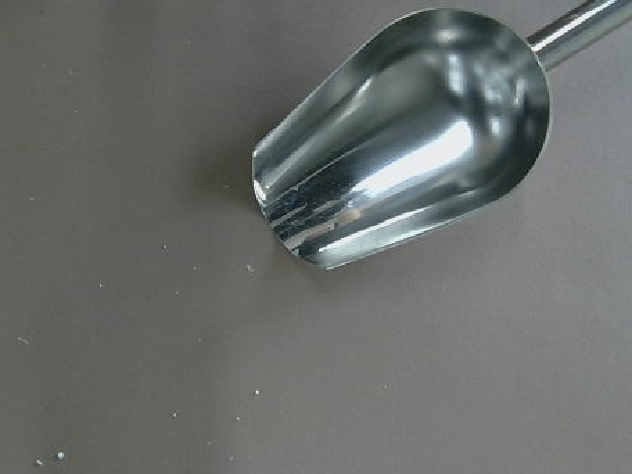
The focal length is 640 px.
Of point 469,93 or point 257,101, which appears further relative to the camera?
point 257,101

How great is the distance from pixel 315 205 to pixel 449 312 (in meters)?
0.090

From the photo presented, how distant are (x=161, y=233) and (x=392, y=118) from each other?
132 millimetres

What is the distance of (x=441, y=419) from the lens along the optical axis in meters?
0.332

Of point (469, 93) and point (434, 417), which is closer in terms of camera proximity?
point (469, 93)

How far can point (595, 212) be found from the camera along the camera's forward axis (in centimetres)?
33.6

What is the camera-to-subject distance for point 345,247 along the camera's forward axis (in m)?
0.320

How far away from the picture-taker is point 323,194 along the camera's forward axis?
0.317m

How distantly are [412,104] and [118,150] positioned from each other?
15.2 cm

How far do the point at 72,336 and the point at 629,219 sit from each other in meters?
0.296

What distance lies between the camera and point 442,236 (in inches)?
13.18

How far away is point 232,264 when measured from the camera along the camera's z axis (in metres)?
0.332

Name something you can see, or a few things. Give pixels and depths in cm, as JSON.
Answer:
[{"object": "metal scoop", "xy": [410, 130], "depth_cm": 31.0}]

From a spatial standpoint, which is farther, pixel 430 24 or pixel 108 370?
pixel 108 370

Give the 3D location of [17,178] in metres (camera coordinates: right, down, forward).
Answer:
(-0.153, -0.030, 0.331)

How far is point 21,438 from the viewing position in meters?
0.328

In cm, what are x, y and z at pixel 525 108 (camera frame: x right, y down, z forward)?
(10.0, -6.1, 30.1)

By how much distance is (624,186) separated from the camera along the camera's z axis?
1.105ft
